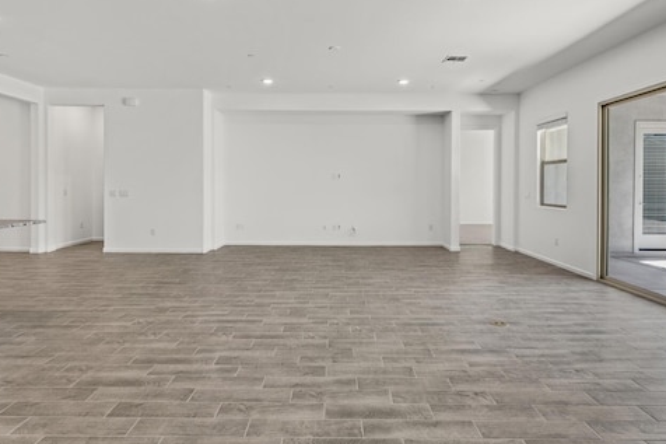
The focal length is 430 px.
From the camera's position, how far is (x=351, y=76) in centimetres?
690

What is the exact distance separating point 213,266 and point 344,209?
341 centimetres

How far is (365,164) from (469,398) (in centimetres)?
695

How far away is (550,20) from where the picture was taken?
4453 millimetres

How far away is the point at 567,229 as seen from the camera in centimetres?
651

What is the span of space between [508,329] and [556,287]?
1.98 m

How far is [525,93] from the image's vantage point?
7.95 meters

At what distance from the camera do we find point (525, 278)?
585 cm

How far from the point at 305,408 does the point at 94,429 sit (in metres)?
1.08

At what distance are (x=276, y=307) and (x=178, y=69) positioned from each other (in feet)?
14.0

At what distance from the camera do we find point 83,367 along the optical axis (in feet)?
9.84

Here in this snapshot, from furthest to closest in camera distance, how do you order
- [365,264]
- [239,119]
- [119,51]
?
[239,119], [365,264], [119,51]

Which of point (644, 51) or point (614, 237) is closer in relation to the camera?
point (644, 51)

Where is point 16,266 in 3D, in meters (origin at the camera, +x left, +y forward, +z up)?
(4.87, 6.70, -0.68)

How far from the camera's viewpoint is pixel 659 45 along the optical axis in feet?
14.8

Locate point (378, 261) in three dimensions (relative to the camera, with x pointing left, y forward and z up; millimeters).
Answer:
(-763, 7209, -643)

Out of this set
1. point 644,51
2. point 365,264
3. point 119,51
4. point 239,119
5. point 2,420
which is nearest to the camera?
point 2,420

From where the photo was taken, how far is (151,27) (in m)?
4.75

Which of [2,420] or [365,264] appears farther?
[365,264]

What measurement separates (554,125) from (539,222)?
1675 mm

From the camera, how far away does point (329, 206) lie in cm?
923

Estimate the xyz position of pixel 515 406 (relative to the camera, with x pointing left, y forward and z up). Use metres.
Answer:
(-1.03, 2.46, -1.03)

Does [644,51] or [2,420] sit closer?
[2,420]
